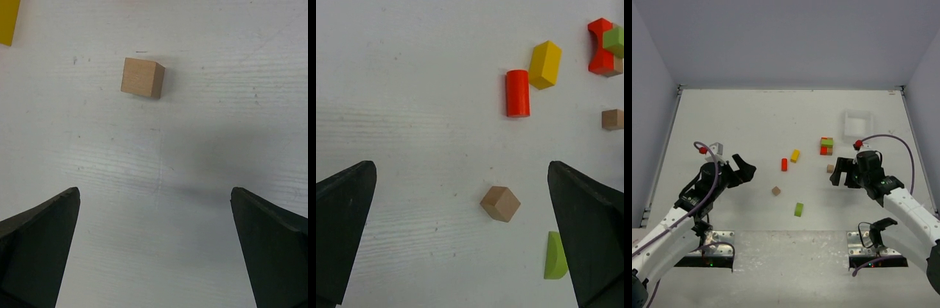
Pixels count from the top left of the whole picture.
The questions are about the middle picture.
> In the direction the gripper is pointing, how far off is the brown cube at x=499, y=204?
5.3 centimeters
> In which direction and by how much should the end effector translate sideways to align with the lime green block at x=619, y=40?
right 21.3 centimeters
> Which way to the brown cube at x=499, y=204 from the tool tip, left or right?
right
> tcp to the lime green block at x=619, y=40 along the approach axis, how far
27.8 centimeters
